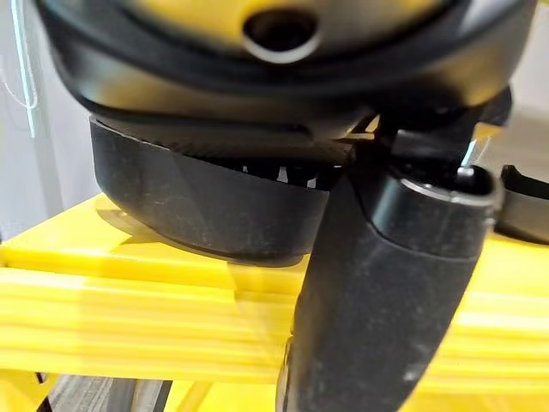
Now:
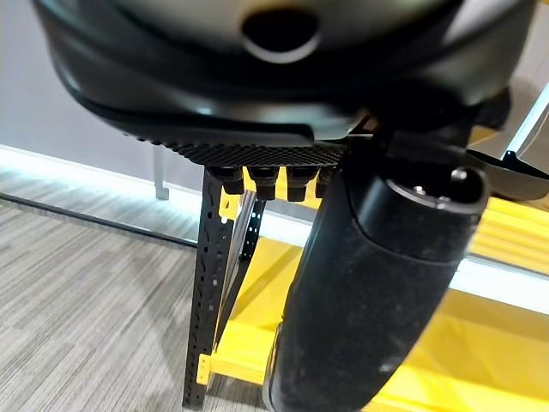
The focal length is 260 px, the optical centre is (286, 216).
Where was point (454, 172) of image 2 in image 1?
on the gripper
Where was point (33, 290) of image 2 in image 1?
out of view
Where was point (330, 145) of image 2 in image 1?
on the gripper
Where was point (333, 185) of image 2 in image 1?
on the gripper
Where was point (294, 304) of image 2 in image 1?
on the gripper
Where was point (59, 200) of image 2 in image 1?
out of view
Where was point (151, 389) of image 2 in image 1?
out of view
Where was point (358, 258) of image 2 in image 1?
on the gripper
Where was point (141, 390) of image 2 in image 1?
out of view
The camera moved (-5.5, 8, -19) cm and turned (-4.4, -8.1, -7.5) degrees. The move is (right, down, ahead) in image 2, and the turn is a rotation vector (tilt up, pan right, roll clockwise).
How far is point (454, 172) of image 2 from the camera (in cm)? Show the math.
In image 1: it moves with the camera, so can't triangulate
Depth by eye ≈ 5.9 cm
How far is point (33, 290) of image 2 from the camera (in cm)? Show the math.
In image 1: out of view, so can't triangulate
Depth by eye ≈ 75.6 cm
